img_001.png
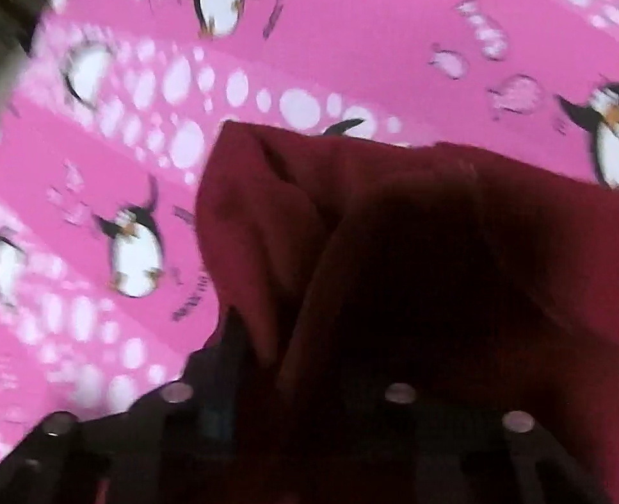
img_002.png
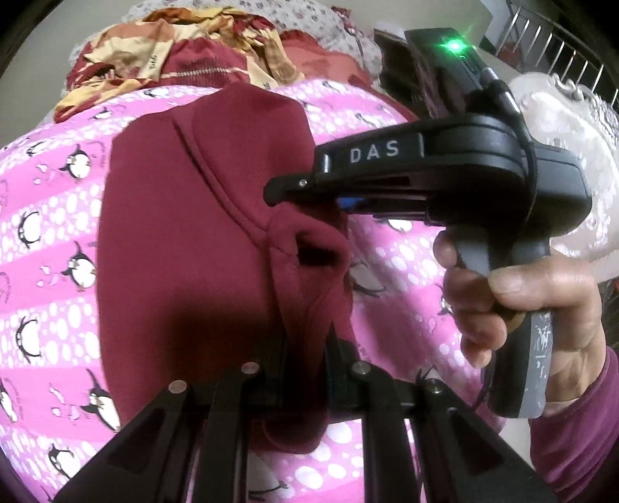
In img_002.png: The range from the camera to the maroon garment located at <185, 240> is 124 millimeters.
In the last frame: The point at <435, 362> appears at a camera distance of 207 millimeters.
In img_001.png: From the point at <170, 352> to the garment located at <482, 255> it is 139 millimeters.
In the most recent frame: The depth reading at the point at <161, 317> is 111 millimeters.
